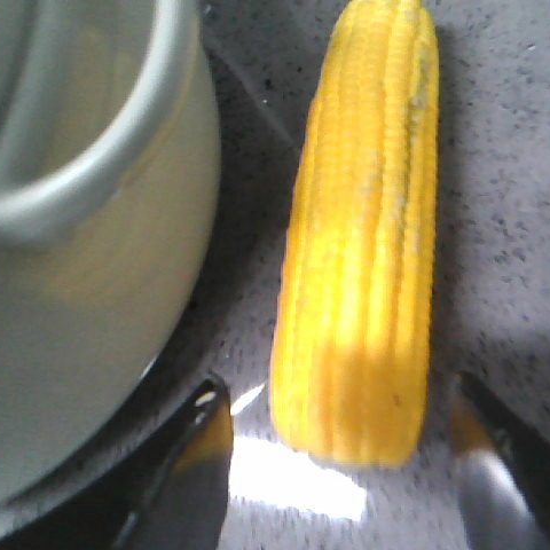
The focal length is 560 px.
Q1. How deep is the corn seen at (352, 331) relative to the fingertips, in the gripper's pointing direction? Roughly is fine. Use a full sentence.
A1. To be level with the corn seen at (352, 331), the gripper must still advance 4 centimeters.

